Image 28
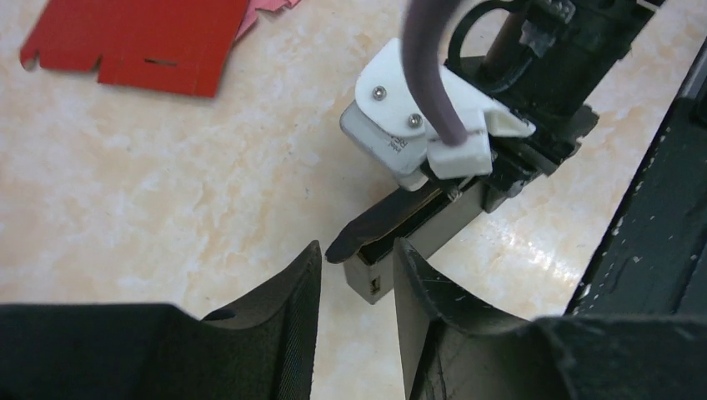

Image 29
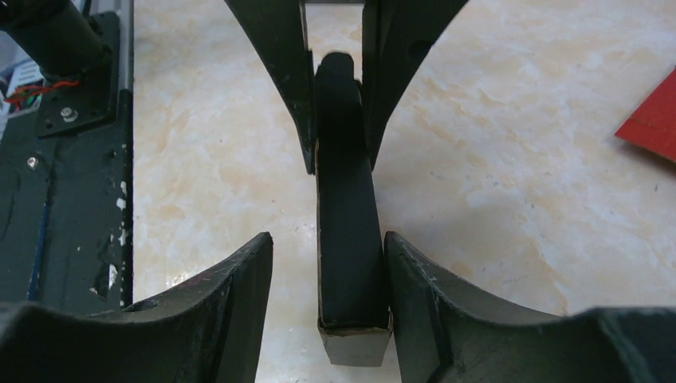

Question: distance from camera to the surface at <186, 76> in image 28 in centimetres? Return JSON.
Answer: {"value_cm": 33.7}

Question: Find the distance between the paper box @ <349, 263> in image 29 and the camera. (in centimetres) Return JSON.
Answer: {"value_cm": 12.4}

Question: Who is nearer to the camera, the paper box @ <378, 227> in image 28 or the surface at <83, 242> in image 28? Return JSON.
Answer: {"value": "paper box @ <378, 227> in image 28"}

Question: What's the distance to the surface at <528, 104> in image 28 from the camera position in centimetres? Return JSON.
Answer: {"value_cm": 17.6}

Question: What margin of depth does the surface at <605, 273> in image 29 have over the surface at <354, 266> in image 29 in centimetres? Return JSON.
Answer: {"value_cm": 8.4}

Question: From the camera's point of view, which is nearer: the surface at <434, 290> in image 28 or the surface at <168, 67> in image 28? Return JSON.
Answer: {"value": "surface at <434, 290> in image 28"}

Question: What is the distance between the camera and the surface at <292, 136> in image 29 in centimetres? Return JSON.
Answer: {"value_cm": 29.3}

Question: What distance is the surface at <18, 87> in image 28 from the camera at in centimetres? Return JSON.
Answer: {"value_cm": 36.2}

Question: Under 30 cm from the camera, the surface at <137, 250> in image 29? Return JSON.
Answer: {"value": true}

